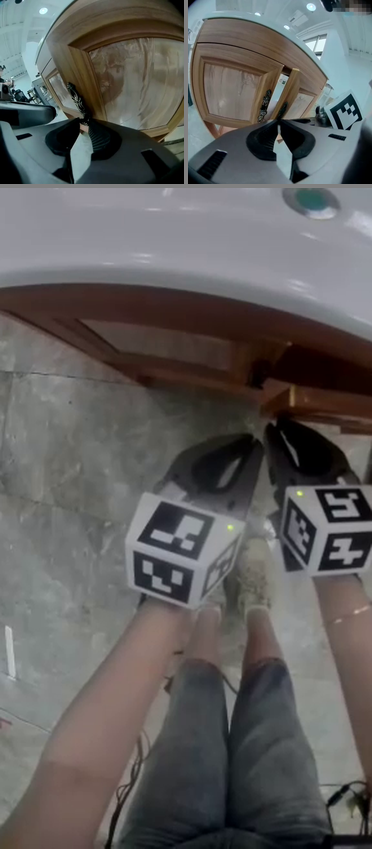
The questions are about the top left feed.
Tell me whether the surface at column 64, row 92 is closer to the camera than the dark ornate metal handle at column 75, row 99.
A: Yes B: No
B
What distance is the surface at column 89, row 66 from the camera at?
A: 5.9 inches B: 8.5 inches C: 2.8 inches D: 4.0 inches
D
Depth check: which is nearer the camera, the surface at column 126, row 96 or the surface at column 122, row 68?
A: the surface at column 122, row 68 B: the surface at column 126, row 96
A
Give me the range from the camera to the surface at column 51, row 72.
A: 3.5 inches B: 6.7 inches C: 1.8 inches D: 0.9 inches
B
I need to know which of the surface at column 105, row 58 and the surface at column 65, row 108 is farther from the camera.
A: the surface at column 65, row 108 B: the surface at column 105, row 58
A
